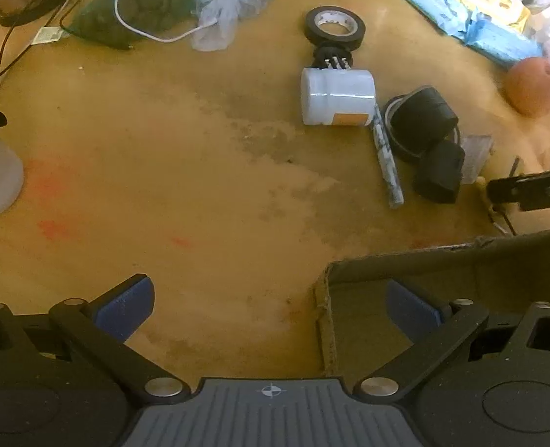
Depth estimate for point column 241, row 242, please.
=> 29.6 cm
Say which is nearer to the lens: point column 101, row 330 or point column 502, row 254.
=> Point column 101, row 330
How much extra distance from the camera does point column 3, row 70 have compared with point column 371, row 268?
=> 9.7 cm
Point column 436, row 17 is how far from the camera?
=> 40.8 cm
distance from point column 3, row 70 to point column 539, row 22?
=> 78.9 cm
Camera-to-point column 539, row 22 range?
=> 40.3 cm
